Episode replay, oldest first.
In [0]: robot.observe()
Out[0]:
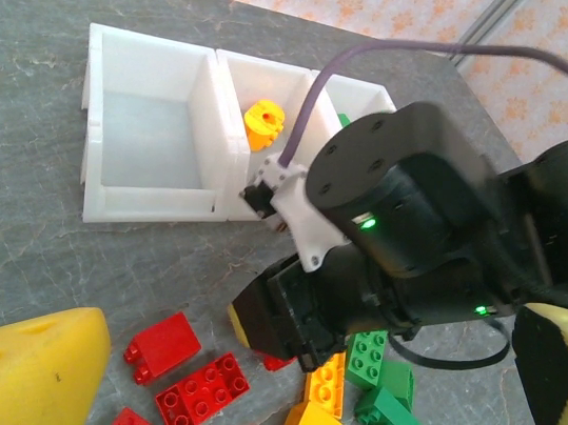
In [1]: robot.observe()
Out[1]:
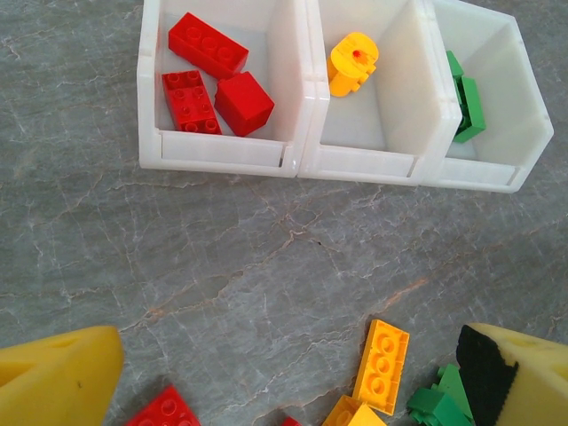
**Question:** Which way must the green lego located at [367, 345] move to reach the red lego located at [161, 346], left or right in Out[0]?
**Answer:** left

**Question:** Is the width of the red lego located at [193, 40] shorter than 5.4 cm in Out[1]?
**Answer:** Yes.

